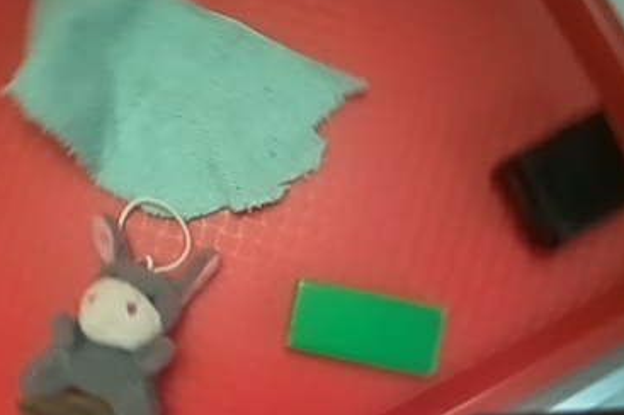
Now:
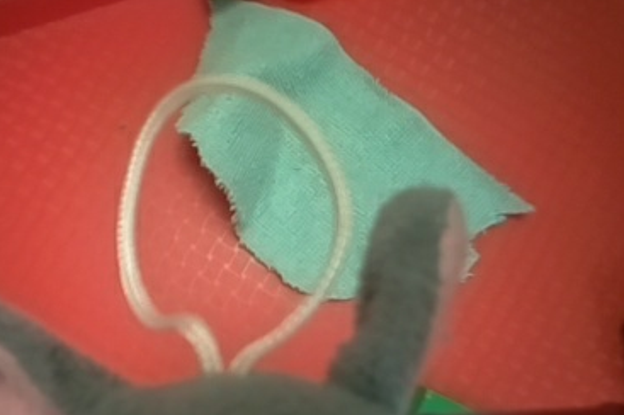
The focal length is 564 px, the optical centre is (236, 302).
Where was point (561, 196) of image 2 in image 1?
[399, 66]
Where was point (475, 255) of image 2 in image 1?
[322, 142]
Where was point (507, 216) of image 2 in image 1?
[347, 98]
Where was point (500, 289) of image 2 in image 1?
[357, 170]
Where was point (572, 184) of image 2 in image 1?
[407, 52]
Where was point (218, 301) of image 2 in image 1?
[91, 245]
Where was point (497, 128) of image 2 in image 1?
[321, 17]
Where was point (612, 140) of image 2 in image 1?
out of view
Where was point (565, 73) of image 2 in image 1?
out of view
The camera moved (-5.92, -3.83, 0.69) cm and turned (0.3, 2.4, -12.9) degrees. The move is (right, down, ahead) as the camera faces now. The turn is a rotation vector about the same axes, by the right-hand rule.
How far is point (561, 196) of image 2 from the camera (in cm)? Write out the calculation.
In image 1: (399, 66)
Lens distortion: too large to triangulate
Depth by eye ≈ 23.8 cm
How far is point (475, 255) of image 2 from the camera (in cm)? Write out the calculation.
In image 1: (322, 142)
Lens distortion: small
Corrected for the turn = (322, 142) rotated by (-0.3, -2.4, 12.9) degrees = (331, 167)
Parallax in x = 331 - 475 = -144 px
Pixels from centre = 331 - 236 = 95 px
Depth = (focal length * move right - pixels from centre * move ahead) / parallax = (564 * (-5.92) - 95 * 0.69) / (-144) = (-3338.88 - 65.55) / (-144) = -3404.43 / (-144) = 23.6 cm
